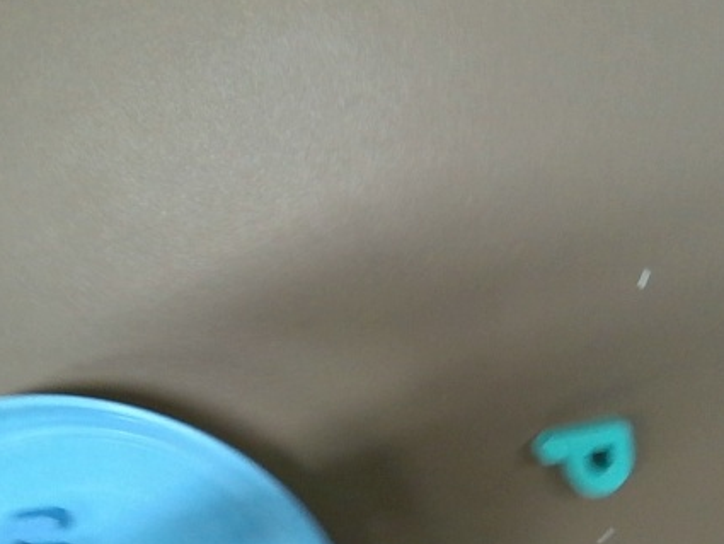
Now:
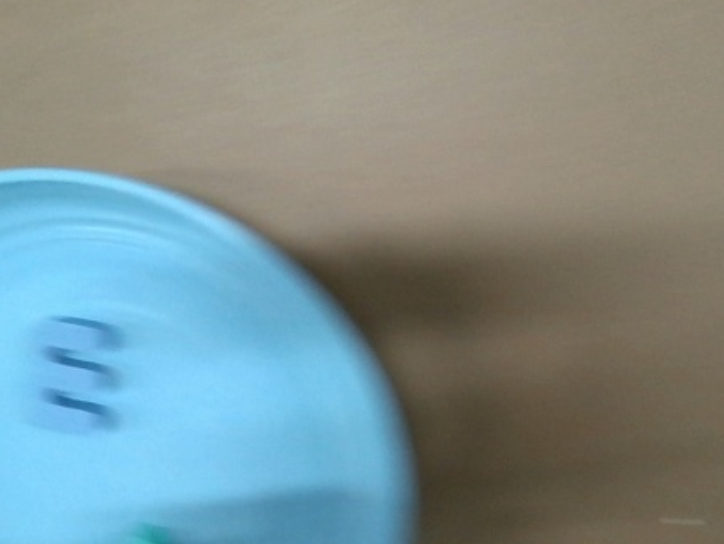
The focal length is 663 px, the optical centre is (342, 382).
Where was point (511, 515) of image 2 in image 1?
out of view
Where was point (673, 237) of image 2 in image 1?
[520, 305]
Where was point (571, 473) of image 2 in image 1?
[500, 522]
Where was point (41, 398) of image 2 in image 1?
out of view
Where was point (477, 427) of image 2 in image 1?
[406, 506]
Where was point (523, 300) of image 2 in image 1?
[411, 390]
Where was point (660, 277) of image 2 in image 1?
[520, 339]
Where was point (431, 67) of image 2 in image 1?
[274, 224]
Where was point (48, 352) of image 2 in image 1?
out of view
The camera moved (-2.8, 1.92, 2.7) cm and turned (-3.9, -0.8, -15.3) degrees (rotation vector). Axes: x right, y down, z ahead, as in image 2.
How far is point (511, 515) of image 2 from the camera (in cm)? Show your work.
Match in image 1: out of view, so can't triangulate
Depth by eye: about 22.5 cm
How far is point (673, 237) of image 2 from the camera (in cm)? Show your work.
Match in image 1: (520, 305)
Lens distortion: small
Without the rotation = (520, 305) rotated by (3.9, 0.8, 15.3) degrees = (552, 311)
Parallax in x = 552 - 673 = -121 px
Pixels from centre = 552 - 342 = 210 px
Depth = (focal length * move right - pixels from centre * move ahead) / parallax = (663 * (-2.8) - 210 * 2.7) / (-121) = (-1856.4 - 567) / (-121) = -2423.4 / (-121) = 20.0 cm
